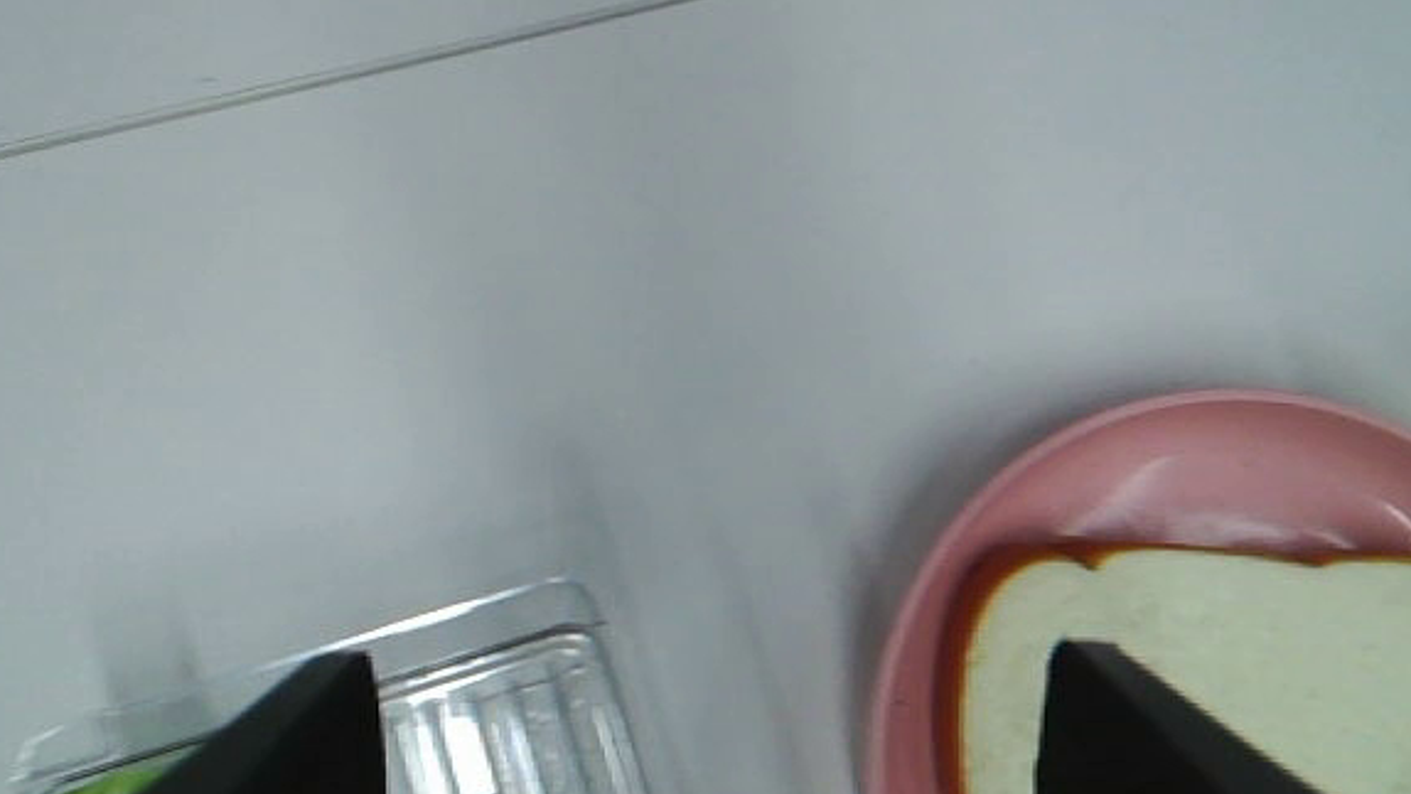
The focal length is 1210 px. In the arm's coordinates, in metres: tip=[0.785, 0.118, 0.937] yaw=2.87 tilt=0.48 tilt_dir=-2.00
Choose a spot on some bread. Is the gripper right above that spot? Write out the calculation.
Bread: at (1316, 657)
Where the gripper would land: (629, 612)
Error right in the picture ≈ 0.168 m
Error up in the picture ≈ -0.008 m
Picture right, in the arm's axes = (cos(yaw), sin(yaw)) = (cos(2.87), sin(2.87)) = (-0.963, 0.268)
Picture up, in the arm's axes = (-sin(yaw), cos(yaw)) = (-0.268, -0.963)
Move = error right * picture right + error up * picture up = 0.168 * (-0.963, 0.268) + (-0.008) * (-0.268, -0.963) = (-0.160, 0.053) m
Goal = tip + move = (0.785, 0.118) + (-0.160, 0.053) = (0.625, 0.171) m
Length of the move = sqrt((-0.160)^2 + 0.053^2) = 0.169 m
Lined up (within 0.02 m)? 0.169 >= 0.02, so no
